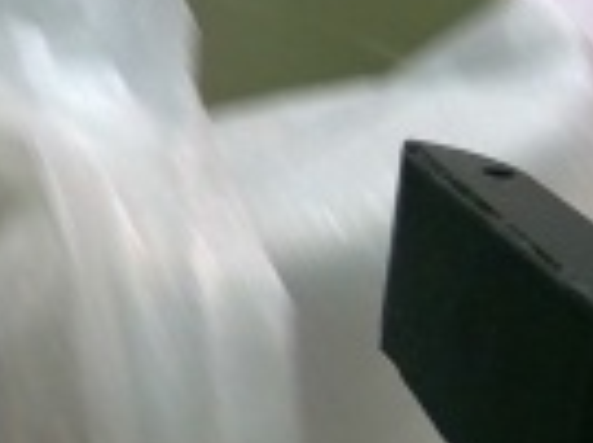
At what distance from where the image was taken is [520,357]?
8.7 centimetres

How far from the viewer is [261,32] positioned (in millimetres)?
311

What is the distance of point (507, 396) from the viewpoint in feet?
0.293

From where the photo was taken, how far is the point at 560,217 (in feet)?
0.302

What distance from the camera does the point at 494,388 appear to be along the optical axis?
0.299ft

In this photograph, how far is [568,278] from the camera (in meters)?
0.082

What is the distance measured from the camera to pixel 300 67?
0.310 meters
